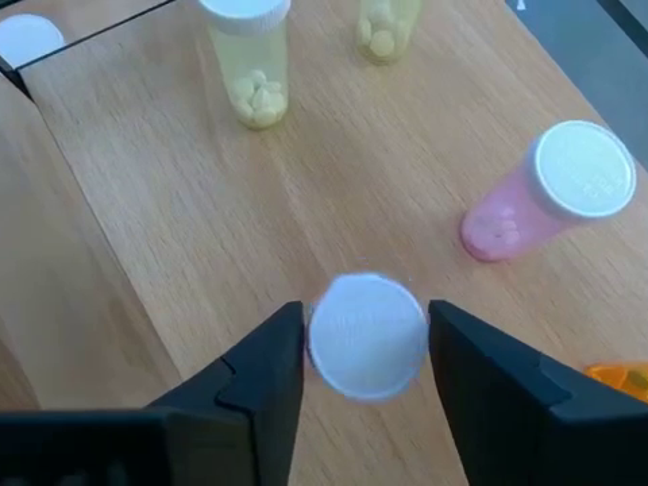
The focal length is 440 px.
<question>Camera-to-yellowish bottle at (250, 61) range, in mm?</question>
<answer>approximately 139 mm</answer>
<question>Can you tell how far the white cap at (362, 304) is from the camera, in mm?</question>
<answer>approximately 99 mm</answer>
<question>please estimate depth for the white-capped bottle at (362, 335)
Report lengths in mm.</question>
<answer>approximately 97 mm</answer>
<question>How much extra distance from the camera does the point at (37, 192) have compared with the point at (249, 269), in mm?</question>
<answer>approximately 154 mm</answer>
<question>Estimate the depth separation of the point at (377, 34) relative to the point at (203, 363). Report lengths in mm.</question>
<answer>approximately 23 mm</answer>
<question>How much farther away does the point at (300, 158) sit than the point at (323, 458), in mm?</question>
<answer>approximately 27 mm</answer>
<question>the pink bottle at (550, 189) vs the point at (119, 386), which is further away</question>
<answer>the point at (119, 386)</answer>
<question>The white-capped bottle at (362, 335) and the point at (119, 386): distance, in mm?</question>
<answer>approximately 243 mm</answer>
